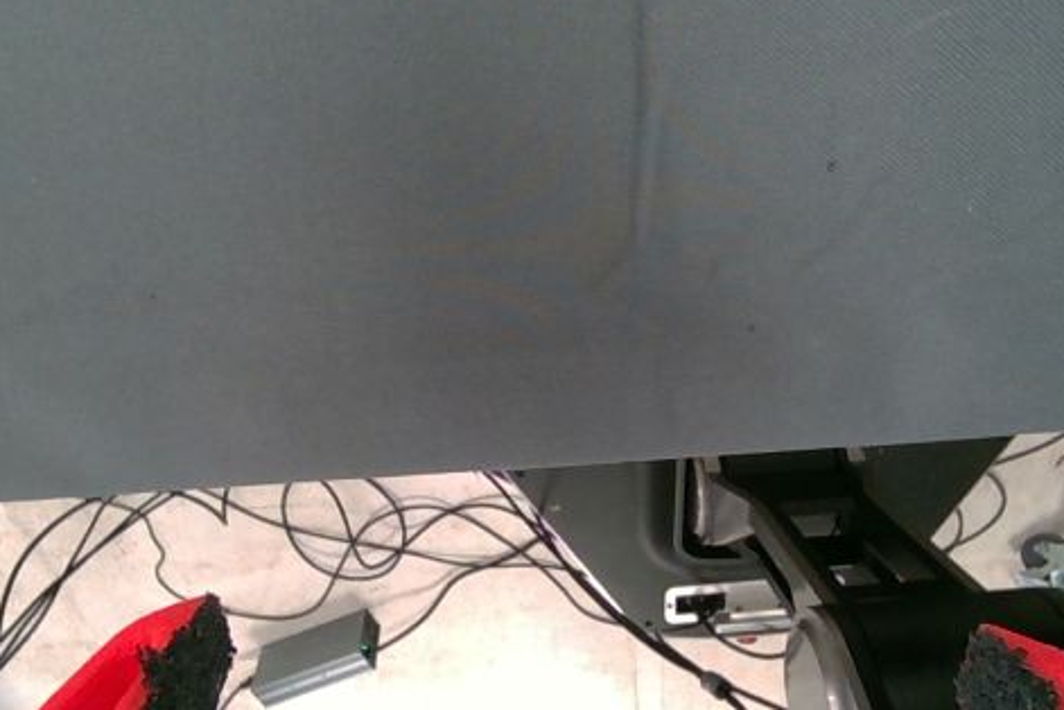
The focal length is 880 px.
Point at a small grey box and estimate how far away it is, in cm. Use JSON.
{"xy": [328, 652], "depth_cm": 141.0}
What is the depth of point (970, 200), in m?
0.22
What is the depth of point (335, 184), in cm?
21.3
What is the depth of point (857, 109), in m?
0.21
